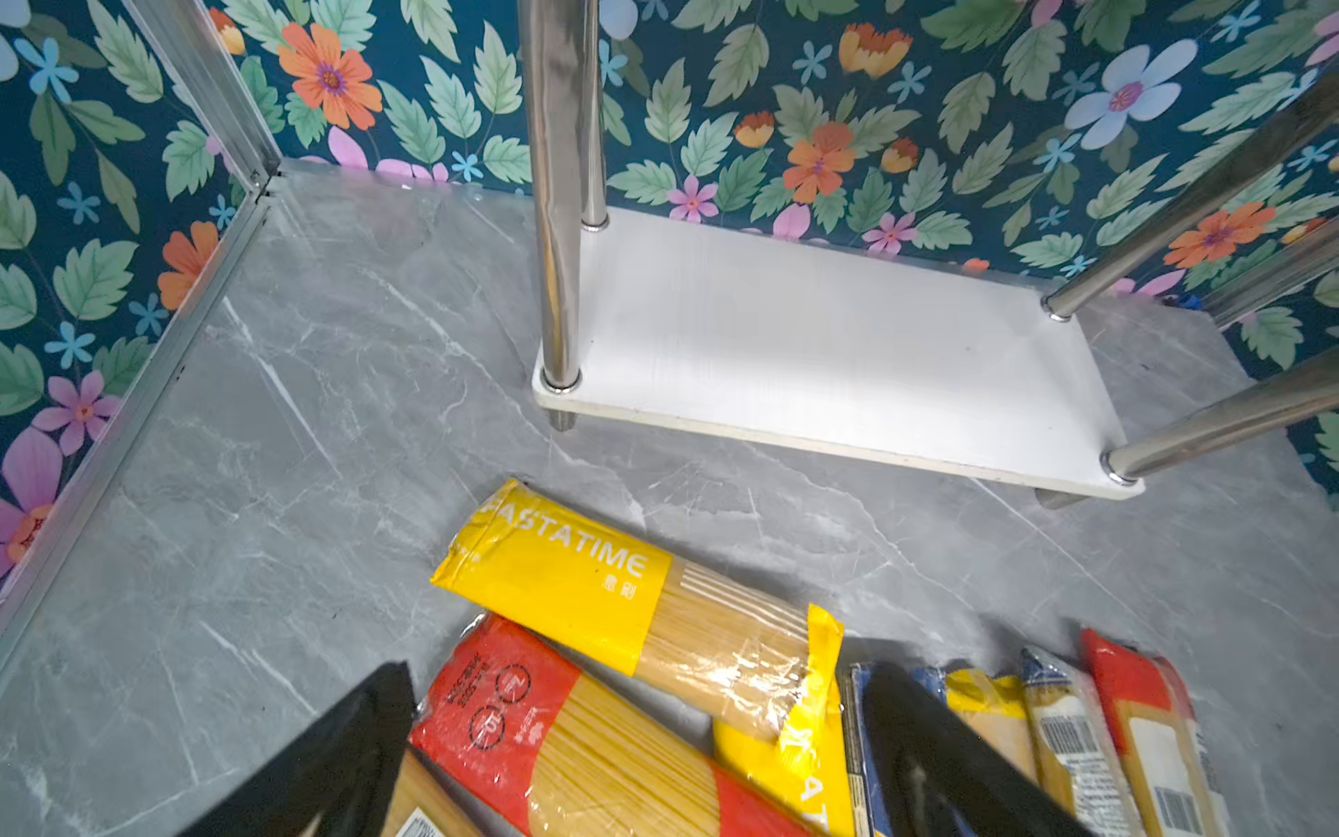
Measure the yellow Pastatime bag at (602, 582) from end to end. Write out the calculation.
Real size ≈ 25.6 cm
Edges: (473, 516), (825, 698)
Size in the image = √((825 − 473)² + (698 − 516)²) = 396 px
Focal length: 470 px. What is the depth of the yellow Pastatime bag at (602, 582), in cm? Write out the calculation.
Depth = focal length × real size / size in the image = 470 × 25.6 / 396 = 30.4 cm
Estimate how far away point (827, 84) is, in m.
0.441
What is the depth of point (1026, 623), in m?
0.384
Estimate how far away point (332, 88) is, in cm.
46.1
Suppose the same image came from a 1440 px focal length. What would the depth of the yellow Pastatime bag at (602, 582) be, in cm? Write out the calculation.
Depth = focal length × real size / size in the image = 1440 × 25.6 / 396 = 93.1 cm
